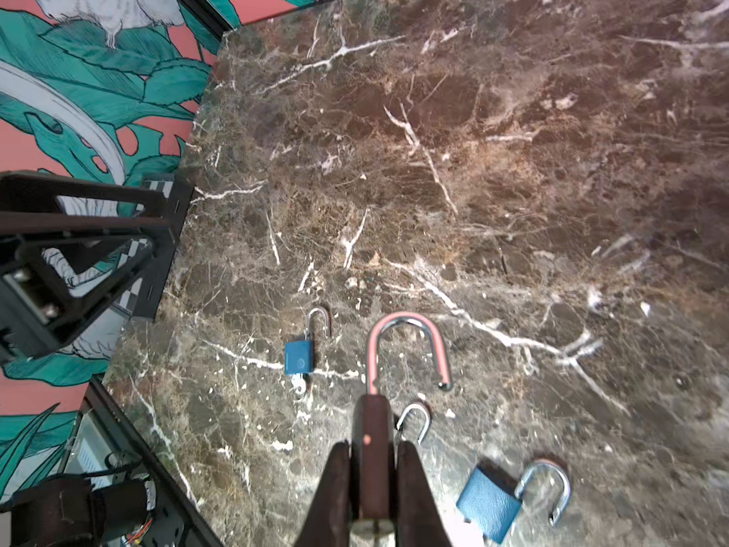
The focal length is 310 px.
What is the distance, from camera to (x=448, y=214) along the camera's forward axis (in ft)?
1.013

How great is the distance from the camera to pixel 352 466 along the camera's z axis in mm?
77

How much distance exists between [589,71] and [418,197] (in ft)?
0.579

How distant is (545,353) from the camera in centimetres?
24.0

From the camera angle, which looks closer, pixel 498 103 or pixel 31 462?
pixel 498 103

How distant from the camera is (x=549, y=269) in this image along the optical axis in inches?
9.92

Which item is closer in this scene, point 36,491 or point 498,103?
point 498,103

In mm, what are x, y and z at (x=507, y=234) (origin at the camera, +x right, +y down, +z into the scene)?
(129, -32, 275)

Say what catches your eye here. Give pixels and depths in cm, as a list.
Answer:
- dark padlock (373, 426): 8.3 cm
- small silver key (299, 389): 34.7 cm

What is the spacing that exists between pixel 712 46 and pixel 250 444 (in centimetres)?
55.5

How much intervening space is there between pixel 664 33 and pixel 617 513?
1.121ft

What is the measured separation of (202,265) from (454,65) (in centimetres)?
45.0

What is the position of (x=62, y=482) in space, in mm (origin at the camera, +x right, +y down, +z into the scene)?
(-357, 231, 359)

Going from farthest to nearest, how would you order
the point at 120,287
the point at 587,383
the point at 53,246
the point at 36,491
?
the point at 36,491, the point at 587,383, the point at 120,287, the point at 53,246

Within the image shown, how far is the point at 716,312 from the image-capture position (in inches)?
7.74

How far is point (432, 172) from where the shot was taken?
1.077 feet

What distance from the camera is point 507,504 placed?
0.219m

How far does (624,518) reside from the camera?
0.196 meters
